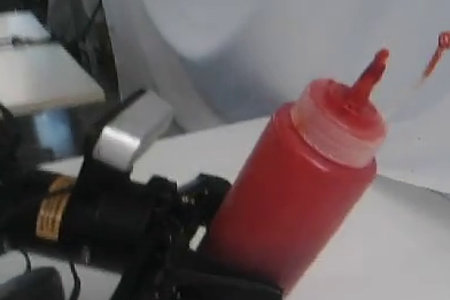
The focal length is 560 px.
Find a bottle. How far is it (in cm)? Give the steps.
Pixel: (289, 214)
Edge pixels: (263, 132), (362, 192)
Size in the image = sqrt((362 - 263)^2 + (192 - 132)^2) = 116 px
Physical size: about 6.4 cm
Distance from the camera = focal length * physical size / size in the image = 560 * 6.4 / 116 = 30.9 cm
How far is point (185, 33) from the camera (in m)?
1.144
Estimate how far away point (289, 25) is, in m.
0.884
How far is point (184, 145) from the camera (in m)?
0.878
